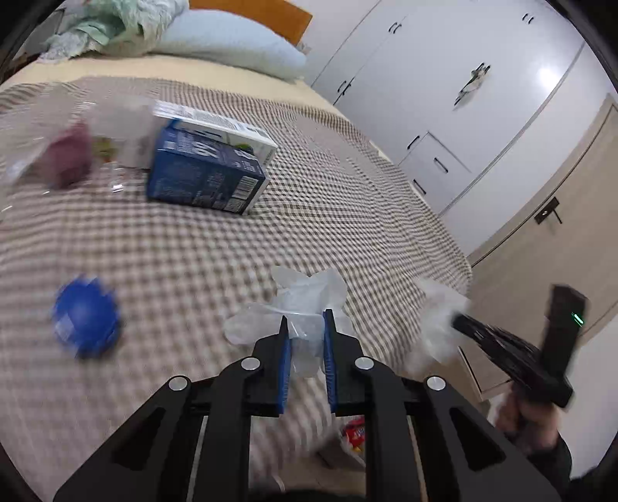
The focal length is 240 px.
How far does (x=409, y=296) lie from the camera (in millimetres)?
339

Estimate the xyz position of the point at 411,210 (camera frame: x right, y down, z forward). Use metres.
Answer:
(0.298, -0.140, 0.621)

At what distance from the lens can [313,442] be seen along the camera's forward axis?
13.9 centimetres

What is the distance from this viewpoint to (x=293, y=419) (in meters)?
0.143

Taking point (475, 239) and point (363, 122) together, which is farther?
point (363, 122)

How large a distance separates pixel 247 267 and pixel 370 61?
77.88 inches

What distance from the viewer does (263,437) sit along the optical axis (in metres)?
0.124

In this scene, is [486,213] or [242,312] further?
[486,213]

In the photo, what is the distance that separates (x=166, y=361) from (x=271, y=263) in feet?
0.432

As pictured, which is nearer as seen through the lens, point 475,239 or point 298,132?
point 298,132

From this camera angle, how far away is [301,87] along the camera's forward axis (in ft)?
3.628

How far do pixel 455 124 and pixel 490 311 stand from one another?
1.090m

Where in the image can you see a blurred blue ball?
(85, 320)

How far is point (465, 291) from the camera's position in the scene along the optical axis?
0.523 meters

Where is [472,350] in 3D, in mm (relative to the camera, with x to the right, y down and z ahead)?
(1028, 560, 1131)

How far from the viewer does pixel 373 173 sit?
0.654 meters

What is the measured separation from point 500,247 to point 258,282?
4.358 feet

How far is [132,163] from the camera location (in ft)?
0.619
